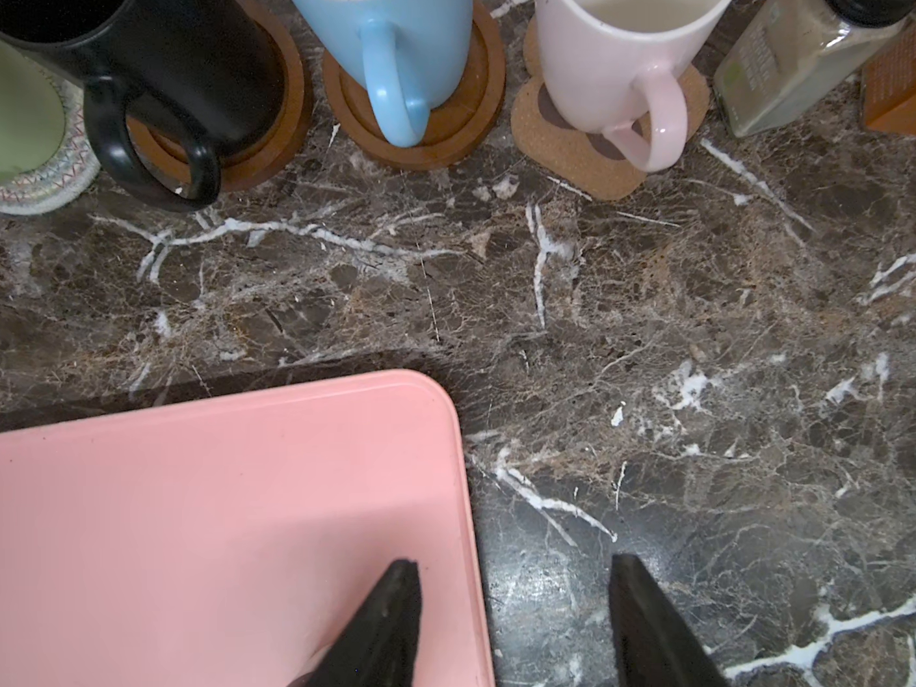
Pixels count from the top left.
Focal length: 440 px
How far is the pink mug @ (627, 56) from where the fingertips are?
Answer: Approx. 17.3 cm.
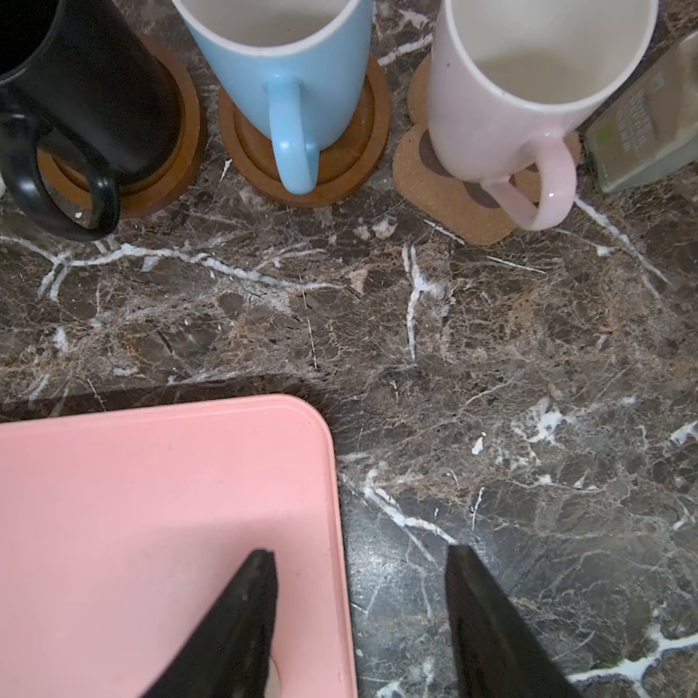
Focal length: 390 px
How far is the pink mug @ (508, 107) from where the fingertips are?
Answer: Approx. 15.9 cm.
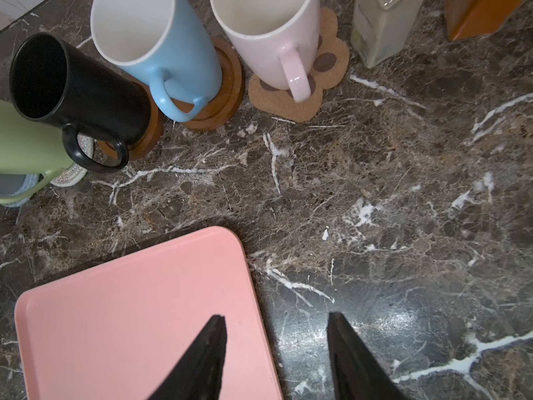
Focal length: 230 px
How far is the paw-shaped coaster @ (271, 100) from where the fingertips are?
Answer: Approx. 23.0 cm.
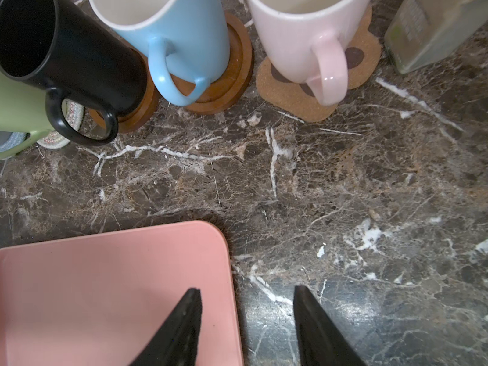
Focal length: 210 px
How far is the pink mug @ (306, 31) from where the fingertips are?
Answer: Approx. 13.7 cm.
